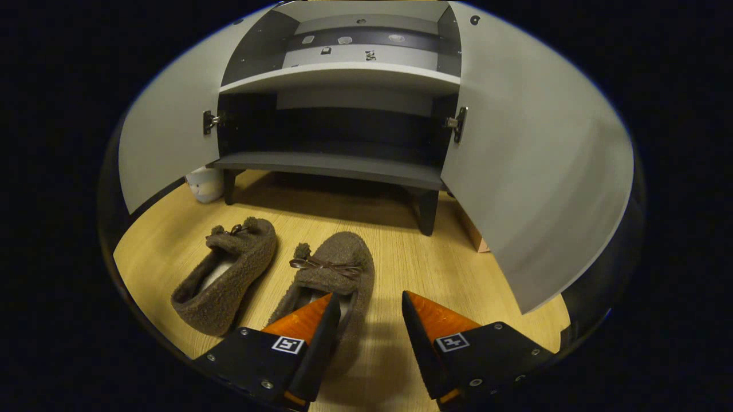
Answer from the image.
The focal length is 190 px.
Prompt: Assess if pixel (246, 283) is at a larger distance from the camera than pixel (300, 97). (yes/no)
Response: No

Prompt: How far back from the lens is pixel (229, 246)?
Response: 17.6 centimetres, roughly.

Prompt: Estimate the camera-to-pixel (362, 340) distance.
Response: That's 16.9 centimetres.

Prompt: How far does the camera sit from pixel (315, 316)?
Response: 10.1 centimetres.

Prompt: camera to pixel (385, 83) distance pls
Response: Looks like 30.1 centimetres.

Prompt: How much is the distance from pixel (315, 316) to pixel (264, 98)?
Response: Roughly 61.2 centimetres in a straight line.

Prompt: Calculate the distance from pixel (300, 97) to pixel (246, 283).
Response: Roughly 57.8 centimetres.

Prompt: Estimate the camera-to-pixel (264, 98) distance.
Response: Close to 38.5 centimetres.

